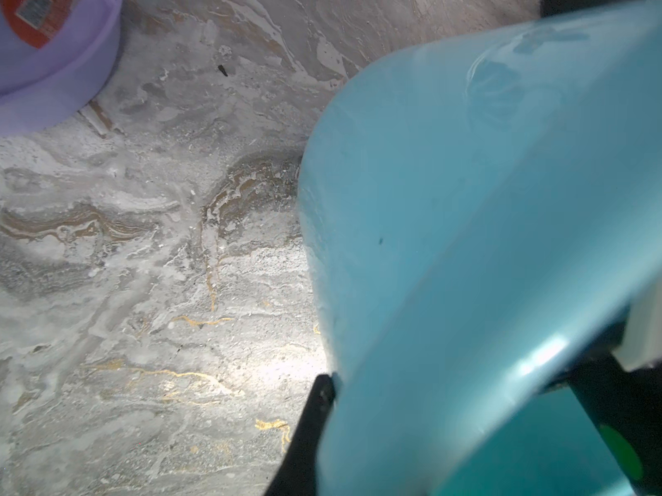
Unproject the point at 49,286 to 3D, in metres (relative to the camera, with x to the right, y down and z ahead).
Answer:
(-0.188, 0.024, 0.199)

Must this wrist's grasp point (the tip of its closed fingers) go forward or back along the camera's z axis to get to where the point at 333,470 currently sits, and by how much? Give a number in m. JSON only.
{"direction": "back", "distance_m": 0.035}

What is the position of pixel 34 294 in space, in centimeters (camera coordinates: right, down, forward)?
(-19.5, 2.8, 19.8)

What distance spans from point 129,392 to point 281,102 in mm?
241

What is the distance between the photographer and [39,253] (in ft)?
0.641

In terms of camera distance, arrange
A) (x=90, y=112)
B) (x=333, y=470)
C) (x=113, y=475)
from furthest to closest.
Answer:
(x=113, y=475) > (x=90, y=112) > (x=333, y=470)

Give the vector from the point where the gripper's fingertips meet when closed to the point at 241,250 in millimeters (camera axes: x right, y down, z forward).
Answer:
(-79, -45, 138)

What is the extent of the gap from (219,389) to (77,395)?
0.092 m

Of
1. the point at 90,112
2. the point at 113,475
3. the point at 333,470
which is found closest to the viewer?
the point at 333,470

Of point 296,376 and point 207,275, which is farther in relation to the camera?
point 296,376

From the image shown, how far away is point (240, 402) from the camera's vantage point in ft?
0.808

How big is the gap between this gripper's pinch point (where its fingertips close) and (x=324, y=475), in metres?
0.034

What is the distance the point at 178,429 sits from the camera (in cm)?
23.3

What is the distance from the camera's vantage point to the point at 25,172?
0.617 ft

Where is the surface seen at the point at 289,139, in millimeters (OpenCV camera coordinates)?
(-35, -88, 237)

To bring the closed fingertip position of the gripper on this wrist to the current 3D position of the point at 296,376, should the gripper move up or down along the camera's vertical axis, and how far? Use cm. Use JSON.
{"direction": "down", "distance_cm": 6.3}

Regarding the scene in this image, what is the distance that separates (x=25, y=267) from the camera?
194 millimetres

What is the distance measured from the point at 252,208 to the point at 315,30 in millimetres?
153

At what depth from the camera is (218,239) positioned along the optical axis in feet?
0.752

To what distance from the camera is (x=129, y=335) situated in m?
0.216

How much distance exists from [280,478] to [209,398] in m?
0.204

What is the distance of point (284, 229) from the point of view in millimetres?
245

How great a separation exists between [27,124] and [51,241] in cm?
6.9

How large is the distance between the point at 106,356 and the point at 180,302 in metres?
0.058

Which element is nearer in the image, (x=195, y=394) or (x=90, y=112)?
(x=90, y=112)

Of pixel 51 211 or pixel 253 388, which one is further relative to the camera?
pixel 253 388

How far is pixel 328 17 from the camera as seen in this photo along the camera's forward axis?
0.234m
